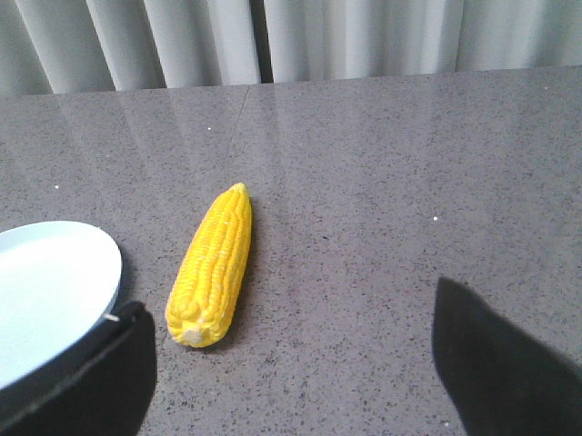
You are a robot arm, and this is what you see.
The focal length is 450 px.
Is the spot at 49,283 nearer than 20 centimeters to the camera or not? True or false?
false
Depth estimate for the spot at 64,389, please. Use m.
0.075 meters
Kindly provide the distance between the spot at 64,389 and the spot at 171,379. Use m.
0.264 meters
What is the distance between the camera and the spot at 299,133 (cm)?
57.7 centimeters
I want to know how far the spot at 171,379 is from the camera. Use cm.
31.8 centimeters
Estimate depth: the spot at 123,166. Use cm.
55.0 centimeters
